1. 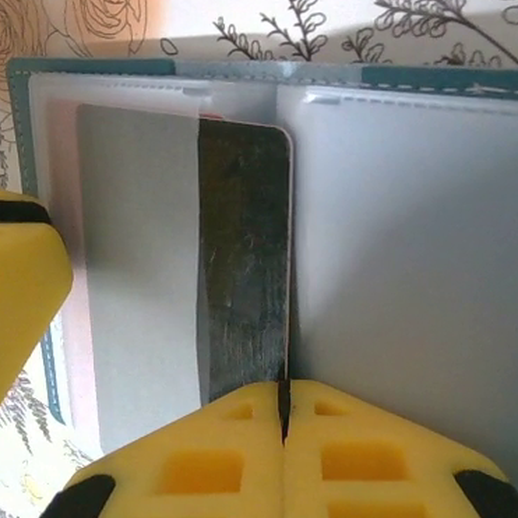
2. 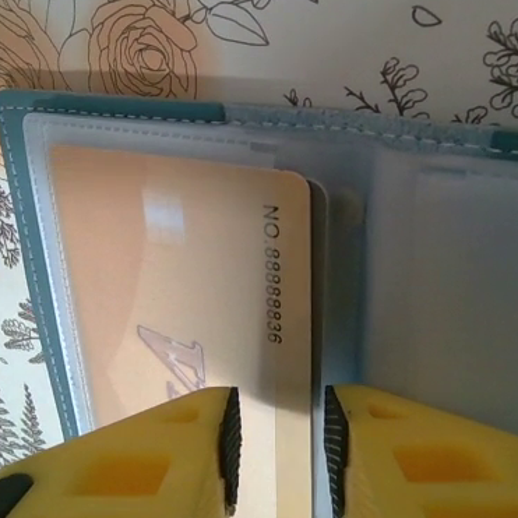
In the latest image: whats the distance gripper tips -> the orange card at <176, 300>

27 mm

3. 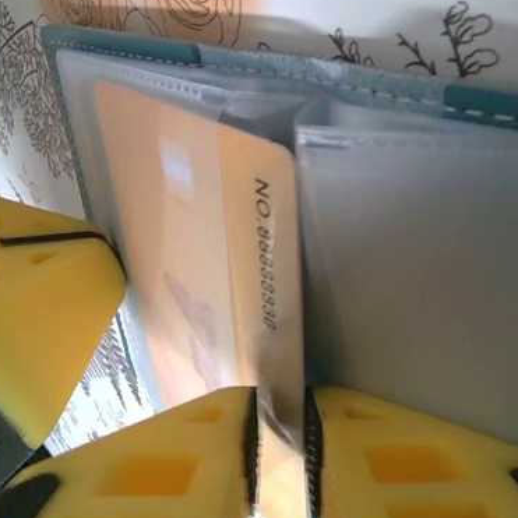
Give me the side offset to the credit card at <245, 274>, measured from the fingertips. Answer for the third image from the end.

7 mm to the left

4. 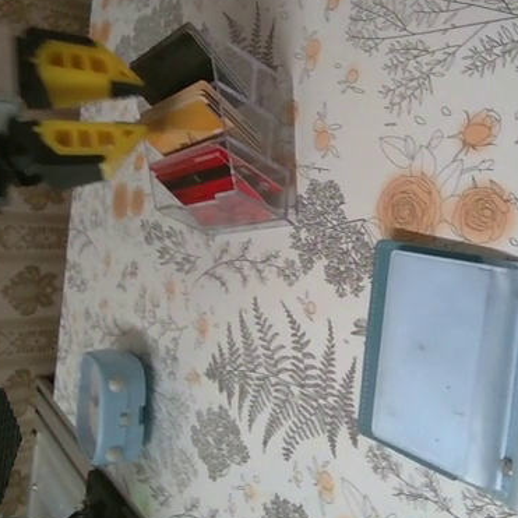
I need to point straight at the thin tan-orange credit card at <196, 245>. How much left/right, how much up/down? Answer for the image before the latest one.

15 mm to the left; 25 mm up

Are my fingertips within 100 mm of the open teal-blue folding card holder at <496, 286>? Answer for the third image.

Yes

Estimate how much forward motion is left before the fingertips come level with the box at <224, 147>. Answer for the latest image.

241 mm

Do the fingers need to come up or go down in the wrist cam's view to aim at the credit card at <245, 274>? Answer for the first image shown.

Up

